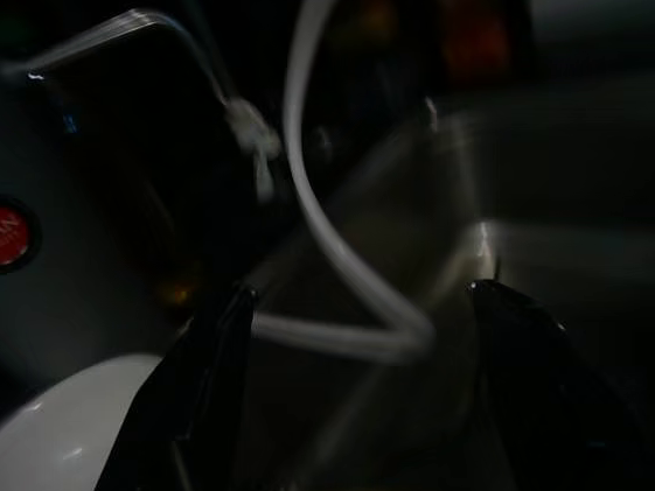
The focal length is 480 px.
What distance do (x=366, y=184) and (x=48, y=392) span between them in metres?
0.341

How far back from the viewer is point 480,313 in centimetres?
10.1

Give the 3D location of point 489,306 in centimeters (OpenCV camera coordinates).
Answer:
(3.3, 1.2, 9.7)

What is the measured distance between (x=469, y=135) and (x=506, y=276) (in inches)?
7.11

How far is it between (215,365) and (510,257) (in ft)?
1.913

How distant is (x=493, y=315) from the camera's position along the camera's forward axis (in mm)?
93

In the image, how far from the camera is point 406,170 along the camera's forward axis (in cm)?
56.0

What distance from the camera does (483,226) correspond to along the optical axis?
24.85 inches

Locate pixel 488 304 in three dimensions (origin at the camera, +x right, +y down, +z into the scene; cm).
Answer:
(3.3, 1.2, 9.7)

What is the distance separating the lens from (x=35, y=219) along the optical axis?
31.3 cm

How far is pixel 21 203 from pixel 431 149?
439 mm

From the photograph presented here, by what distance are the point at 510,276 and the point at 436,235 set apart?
4.14 inches

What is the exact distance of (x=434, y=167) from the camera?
0.590m

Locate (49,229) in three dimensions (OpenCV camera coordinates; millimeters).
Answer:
(-189, -11, 321)

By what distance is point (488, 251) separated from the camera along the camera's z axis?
0.619 meters

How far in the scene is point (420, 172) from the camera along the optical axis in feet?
1.888

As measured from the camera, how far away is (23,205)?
30.7cm
